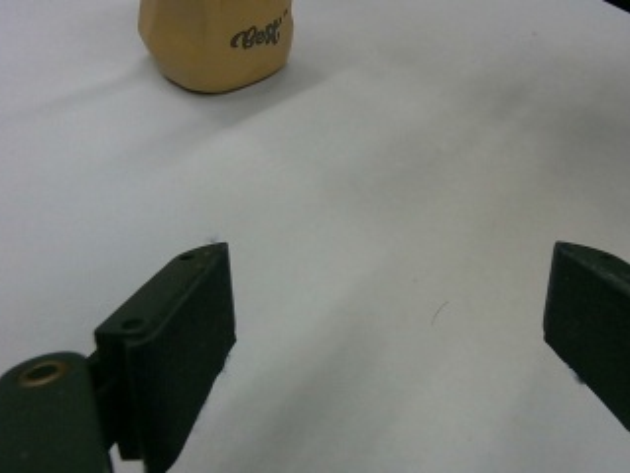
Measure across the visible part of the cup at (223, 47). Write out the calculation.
Actual size: about 7.6 cm
Edge pixels: (146, 47), (288, 47)
Size in pixels = 288 - 146 = 142 px
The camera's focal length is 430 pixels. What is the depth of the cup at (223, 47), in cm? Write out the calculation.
Depth = focal length * actual size / size in pixels = 430 * 7.6 / 142 = 23.0 cm
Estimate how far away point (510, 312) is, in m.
0.188
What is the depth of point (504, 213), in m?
0.227
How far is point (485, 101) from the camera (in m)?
0.291
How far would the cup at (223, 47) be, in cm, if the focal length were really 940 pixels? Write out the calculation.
Depth = focal length * actual size / size in pixels = 940 * 7.6 / 142 = 50.3 cm
